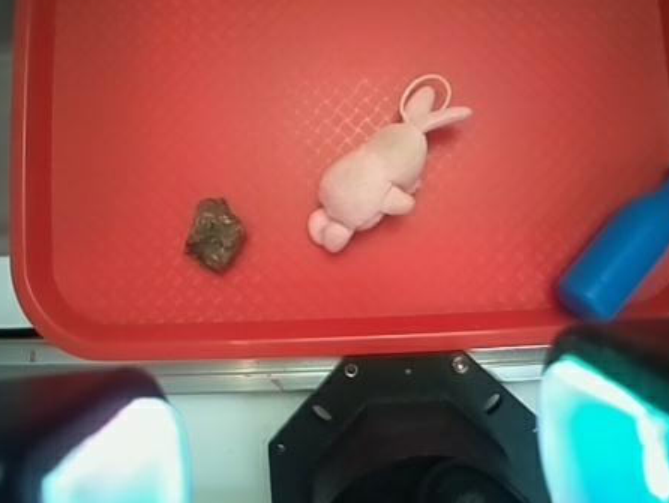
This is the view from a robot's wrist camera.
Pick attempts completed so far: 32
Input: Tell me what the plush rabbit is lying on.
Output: A red tray.
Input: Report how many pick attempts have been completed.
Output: So far, 32 pick attempts have been completed.
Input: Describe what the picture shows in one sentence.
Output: A pink plush rabbit with a loop, a rough brown lump and a blue cylindrical object lie on a red tray, with parts of a black gripper visible at the bottom.
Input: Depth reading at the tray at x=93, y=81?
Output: About 11.5 inches.
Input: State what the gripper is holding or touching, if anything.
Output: Nothing.
